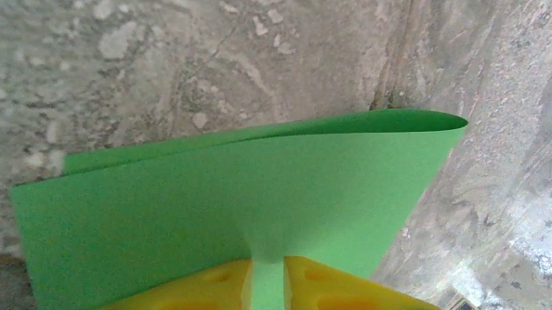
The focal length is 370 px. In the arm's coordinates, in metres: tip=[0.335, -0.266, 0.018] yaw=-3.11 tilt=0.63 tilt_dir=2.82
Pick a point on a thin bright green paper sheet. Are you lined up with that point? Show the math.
Thin bright green paper sheet: at (138, 217)
Spot straight below the gripper: (260, 271)
Gap right in the picture ~ -0.024 m
Gap up in the picture ~ 0.037 m
Picture right, in the arm's axes = (cos(yaw), sin(yaw)) = (cos(-3.11), sin(-3.11)) = (-1.000, -0.032)
Picture up, in the arm's axes = (-sin(yaw), cos(yaw)) = (0.032, -1.000)
Move = gap right * picture right + gap up * picture up = -0.024 * (-1.000, -0.032) + 0.037 * (0.032, -1.000) = (0.025, -0.036) m
New position = tip + move = (0.335, -0.266) + (0.025, -0.036) = (0.360, -0.302) m
Length of the move = sqrt(0.025**2 + (-0.036)**2) = 0.044 m
Lined up (within 0.02 m)? 0.044 >= 0.02, so no
